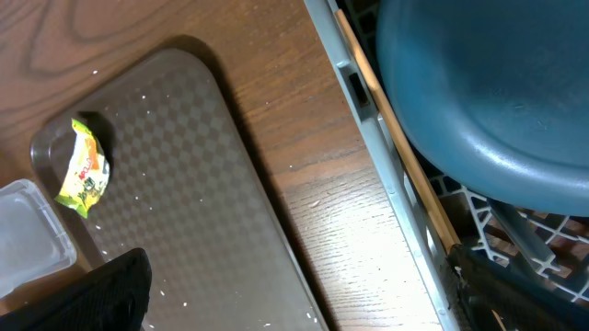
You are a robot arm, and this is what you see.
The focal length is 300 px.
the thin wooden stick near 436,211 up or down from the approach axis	Down.
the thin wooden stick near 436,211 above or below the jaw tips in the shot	Above.
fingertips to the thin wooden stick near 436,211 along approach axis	0.090 m.
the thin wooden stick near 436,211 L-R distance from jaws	0.093 m right.
